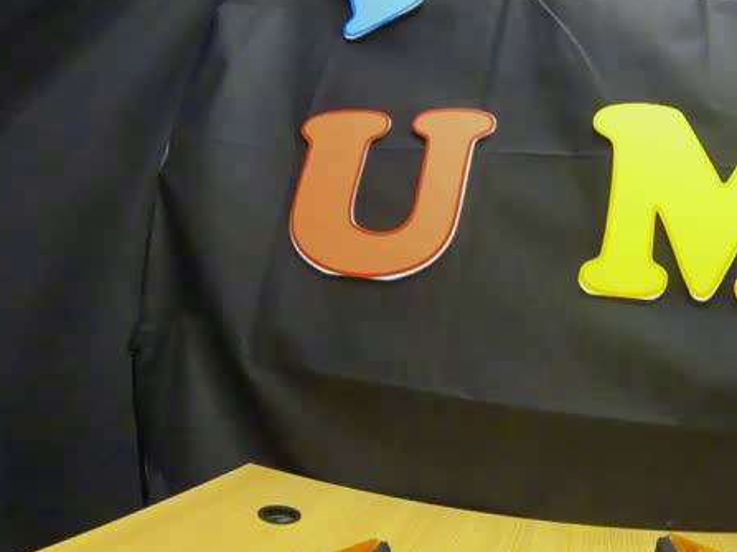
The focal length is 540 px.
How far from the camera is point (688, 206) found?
21.27 inches

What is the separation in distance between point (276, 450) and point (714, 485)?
23.05 inches

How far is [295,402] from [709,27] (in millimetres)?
834

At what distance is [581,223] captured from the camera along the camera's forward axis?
590 millimetres

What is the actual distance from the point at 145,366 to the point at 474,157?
0.59m

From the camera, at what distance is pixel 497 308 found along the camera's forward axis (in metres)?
0.61

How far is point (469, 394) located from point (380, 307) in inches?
6.58

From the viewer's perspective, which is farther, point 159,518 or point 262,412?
point 262,412

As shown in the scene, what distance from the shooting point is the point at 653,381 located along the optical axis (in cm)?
52.5

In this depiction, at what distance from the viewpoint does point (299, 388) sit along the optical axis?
69.6 centimetres

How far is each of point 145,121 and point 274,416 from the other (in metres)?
0.55

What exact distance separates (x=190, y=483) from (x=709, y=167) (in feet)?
2.99

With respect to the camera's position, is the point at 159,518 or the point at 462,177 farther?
the point at 462,177

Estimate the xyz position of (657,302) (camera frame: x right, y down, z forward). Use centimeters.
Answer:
(32.9, 3.0, 53.9)

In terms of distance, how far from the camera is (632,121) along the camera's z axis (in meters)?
0.58

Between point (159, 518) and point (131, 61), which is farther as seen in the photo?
point (131, 61)

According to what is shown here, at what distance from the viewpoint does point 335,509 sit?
55.1 centimetres

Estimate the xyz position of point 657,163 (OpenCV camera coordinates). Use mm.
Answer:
(340, -167, 562)

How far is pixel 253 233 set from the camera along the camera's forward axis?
757mm

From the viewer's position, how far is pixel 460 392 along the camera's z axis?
2.005 ft

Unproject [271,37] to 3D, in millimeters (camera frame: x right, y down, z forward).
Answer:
(-195, -454, 808)
